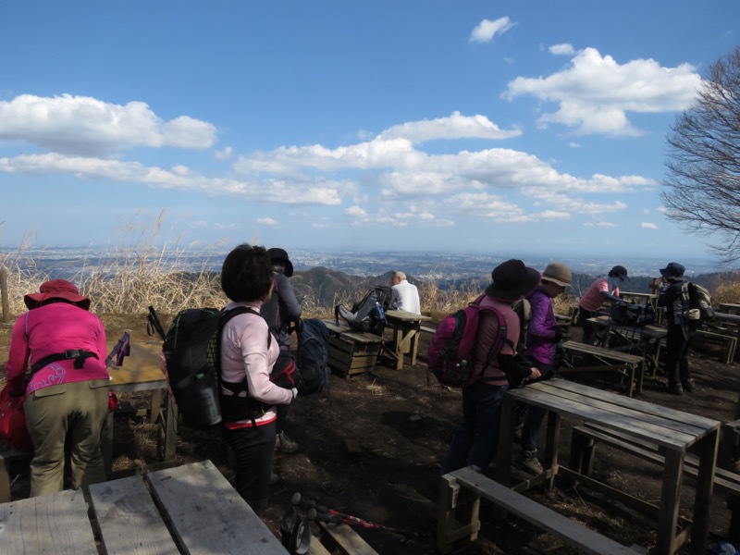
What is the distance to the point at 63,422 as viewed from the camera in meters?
2.51

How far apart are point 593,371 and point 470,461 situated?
404 cm

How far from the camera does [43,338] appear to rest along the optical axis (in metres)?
2.55

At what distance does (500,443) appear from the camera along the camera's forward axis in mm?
3061

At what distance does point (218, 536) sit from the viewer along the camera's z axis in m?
1.51

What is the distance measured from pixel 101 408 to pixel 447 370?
1.98 meters

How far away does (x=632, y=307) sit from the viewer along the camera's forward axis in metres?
6.84

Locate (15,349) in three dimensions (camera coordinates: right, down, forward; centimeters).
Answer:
(-193, 39, 258)

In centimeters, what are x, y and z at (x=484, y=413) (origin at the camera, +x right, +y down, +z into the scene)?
(72, 86, 300)

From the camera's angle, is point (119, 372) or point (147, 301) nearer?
point (119, 372)

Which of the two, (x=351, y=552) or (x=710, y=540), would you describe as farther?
(x=710, y=540)

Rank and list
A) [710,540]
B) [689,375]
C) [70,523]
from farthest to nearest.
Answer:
[689,375] > [710,540] > [70,523]

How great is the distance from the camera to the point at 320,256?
118 ft

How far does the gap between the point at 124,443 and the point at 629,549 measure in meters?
3.59

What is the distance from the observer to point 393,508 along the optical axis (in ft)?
10.4

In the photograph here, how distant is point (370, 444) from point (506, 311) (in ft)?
6.54

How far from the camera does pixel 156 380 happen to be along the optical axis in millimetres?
3223

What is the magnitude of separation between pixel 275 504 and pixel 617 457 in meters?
2.92

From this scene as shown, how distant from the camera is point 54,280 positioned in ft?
9.25

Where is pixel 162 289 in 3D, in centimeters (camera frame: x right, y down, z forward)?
(-348, 21, 797)

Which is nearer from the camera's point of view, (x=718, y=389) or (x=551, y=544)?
(x=551, y=544)

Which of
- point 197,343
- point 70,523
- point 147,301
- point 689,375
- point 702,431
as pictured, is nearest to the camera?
point 70,523

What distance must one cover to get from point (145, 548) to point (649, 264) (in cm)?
8432
